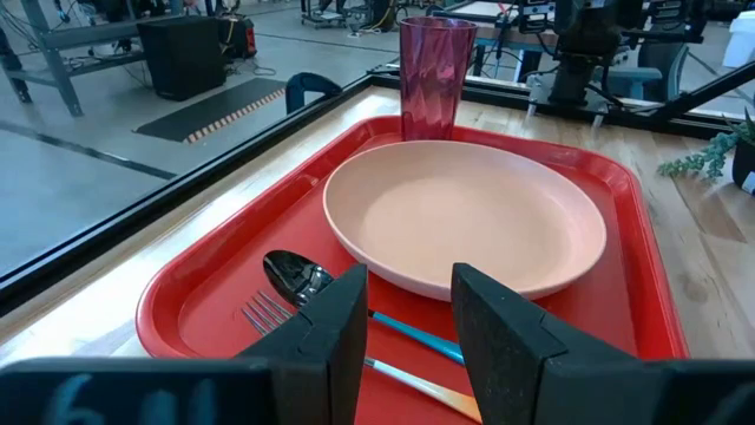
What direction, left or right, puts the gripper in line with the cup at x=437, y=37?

right

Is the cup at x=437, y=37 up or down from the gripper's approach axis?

up

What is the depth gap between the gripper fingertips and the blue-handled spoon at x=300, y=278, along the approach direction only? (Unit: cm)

14.9 cm

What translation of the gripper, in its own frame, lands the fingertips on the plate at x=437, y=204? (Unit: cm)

right: 4.8 cm / down: 6.9 cm / forward: 28.0 cm

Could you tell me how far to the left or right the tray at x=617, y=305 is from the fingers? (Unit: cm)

right: 17.6 cm

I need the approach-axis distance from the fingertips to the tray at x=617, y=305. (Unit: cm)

15.9 cm

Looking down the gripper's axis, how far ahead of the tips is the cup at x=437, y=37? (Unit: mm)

347 mm

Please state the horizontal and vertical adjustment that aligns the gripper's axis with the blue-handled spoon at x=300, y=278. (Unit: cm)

left: 6.9 cm / down: 8.2 cm

